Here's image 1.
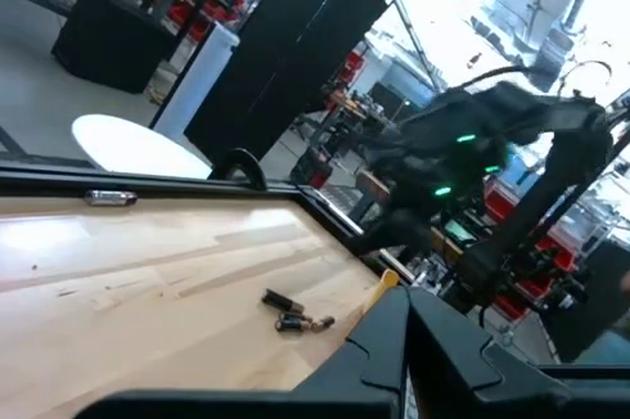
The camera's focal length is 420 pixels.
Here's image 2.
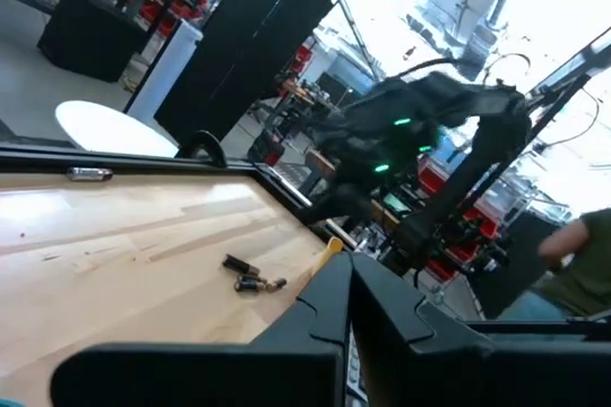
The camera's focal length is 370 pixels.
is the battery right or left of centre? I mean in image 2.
Left
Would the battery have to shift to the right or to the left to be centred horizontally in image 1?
Right
